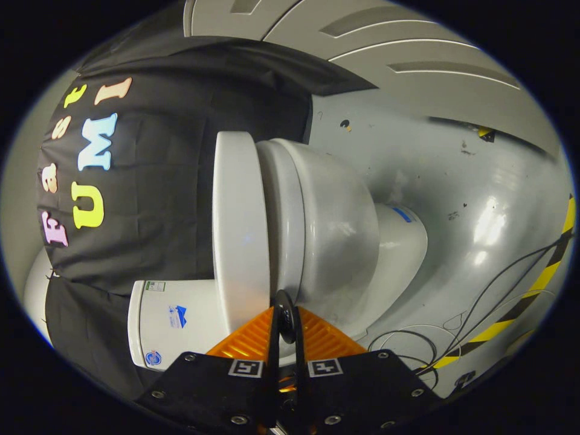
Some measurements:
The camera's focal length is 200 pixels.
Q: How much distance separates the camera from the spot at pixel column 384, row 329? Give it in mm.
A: 375 mm
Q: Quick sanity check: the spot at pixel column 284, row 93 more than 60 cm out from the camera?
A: yes
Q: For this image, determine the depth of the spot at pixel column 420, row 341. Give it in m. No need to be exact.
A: 0.27 m
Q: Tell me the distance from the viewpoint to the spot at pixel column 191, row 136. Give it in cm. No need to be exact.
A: 86 cm
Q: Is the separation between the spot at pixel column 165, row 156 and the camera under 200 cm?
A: yes
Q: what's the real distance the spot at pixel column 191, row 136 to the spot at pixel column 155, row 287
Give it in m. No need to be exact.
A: 0.86 m
